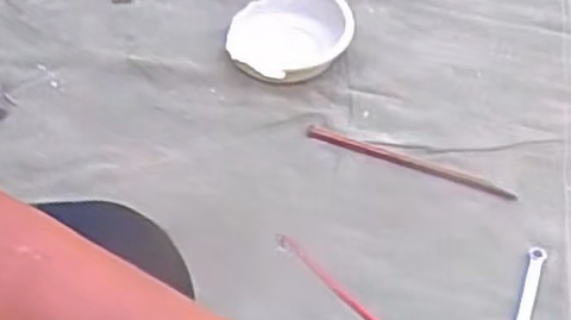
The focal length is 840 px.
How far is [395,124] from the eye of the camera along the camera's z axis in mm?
1088

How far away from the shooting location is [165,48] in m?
1.233

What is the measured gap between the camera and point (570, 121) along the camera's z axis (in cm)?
106.0

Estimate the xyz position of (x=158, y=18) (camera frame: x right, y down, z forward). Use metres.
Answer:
(-0.191, -0.214, 1.280)

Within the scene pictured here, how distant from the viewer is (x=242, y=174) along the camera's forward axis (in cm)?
106.9

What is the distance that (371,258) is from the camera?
96.2 centimetres

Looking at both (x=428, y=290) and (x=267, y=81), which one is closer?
(x=428, y=290)

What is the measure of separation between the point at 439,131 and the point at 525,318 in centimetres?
28.4

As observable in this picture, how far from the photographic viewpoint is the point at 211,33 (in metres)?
1.242

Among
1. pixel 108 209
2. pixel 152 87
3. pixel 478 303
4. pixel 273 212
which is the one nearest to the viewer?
pixel 108 209

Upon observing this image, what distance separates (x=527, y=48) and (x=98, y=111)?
1.947 feet

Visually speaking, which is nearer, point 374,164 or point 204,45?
point 374,164

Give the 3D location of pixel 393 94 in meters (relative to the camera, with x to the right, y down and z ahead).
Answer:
(0.144, -0.087, 1.119)

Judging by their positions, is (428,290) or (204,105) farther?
(204,105)

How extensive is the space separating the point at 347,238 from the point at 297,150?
0.147m

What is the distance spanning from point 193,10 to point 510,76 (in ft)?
1.609

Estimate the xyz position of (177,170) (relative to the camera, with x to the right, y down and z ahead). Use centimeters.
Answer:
(-13.8, 1.4, 109.0)

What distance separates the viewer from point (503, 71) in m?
1.128

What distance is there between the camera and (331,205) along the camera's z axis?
1.022 m

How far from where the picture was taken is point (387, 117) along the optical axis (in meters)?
1.096

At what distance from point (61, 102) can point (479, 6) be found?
0.614 metres

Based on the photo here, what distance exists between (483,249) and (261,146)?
1.022 ft

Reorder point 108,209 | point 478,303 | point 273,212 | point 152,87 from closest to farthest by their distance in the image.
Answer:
point 108,209, point 478,303, point 273,212, point 152,87
